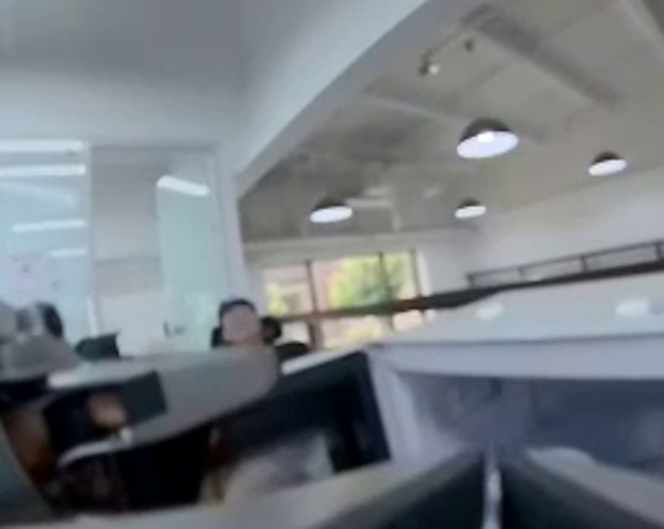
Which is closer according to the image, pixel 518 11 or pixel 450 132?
pixel 518 11

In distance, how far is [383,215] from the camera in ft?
18.451

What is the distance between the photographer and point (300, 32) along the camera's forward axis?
2340mm

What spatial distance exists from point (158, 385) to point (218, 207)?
10.699ft

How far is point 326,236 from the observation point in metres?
5.641

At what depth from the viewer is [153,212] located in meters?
3.339

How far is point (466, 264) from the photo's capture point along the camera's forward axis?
5326 millimetres

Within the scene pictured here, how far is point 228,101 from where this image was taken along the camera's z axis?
3312mm

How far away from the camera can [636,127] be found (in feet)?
12.693

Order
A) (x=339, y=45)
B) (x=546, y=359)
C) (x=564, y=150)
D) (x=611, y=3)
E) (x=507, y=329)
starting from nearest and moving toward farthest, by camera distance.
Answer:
(x=546, y=359) < (x=507, y=329) < (x=339, y=45) < (x=611, y=3) < (x=564, y=150)

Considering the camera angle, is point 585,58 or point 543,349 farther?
point 585,58

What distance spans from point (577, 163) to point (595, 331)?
5.582 meters

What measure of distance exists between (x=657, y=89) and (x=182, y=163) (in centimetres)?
550.4

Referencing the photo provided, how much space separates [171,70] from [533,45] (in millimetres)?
3475

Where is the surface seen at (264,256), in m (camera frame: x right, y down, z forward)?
(-0.879, -0.100, 5.365)

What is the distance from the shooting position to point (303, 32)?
90.86 inches

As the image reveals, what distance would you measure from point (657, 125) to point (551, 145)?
154.7 cm

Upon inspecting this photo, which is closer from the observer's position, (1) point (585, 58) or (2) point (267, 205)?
(1) point (585, 58)

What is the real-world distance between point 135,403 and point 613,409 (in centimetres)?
56.0

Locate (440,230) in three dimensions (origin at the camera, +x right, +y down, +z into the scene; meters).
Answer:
(1.517, -0.490, 5.444)

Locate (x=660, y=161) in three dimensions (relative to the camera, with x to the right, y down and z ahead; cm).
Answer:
(403.8, -140.2, 365.3)

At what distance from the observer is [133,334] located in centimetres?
313.1

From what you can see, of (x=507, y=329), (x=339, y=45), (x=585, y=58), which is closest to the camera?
(x=507, y=329)
